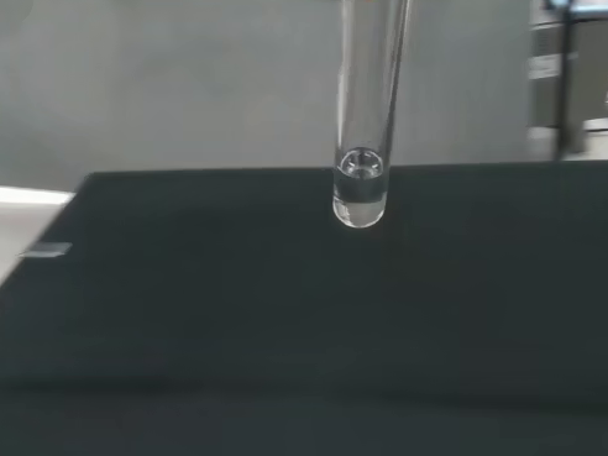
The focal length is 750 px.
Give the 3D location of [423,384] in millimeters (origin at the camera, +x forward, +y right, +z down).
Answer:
(577, 91, 120)

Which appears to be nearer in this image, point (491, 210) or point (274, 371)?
point (274, 371)

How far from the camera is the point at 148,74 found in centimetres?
189.4

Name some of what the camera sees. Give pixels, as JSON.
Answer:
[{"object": "test tube", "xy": [366, 116]}]

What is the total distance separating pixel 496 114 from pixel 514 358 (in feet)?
4.420

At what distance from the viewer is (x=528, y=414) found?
54.3 cm

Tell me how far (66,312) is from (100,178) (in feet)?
0.824

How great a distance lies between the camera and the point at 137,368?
2.065ft

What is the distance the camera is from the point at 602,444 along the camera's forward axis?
20.26 inches

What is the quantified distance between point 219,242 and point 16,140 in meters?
1.519

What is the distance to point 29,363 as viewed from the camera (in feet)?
2.136

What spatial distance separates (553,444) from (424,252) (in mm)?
237

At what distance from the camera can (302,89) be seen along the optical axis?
1.870 m

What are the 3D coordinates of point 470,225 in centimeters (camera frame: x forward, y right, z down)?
(73.8, 16.2, -0.2)

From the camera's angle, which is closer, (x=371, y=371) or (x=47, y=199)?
(x=371, y=371)

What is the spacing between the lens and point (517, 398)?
556 mm

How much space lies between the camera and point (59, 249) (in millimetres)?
795

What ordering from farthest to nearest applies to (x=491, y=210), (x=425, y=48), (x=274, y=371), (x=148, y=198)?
(x=425, y=48)
(x=148, y=198)
(x=491, y=210)
(x=274, y=371)
